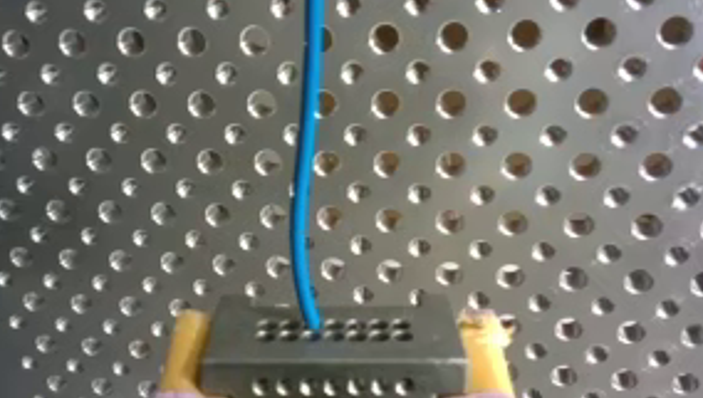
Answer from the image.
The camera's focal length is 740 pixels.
* **straight-line distance point (335,105) to the perforated table located at (602,179):** 3.4 inches
* **the perforated table located at (602,179) depth:** 9.2 inches
* **point (280,38) observed depth:** 9.0 inches
* **point (117,307) distance to camera:** 11.1 inches
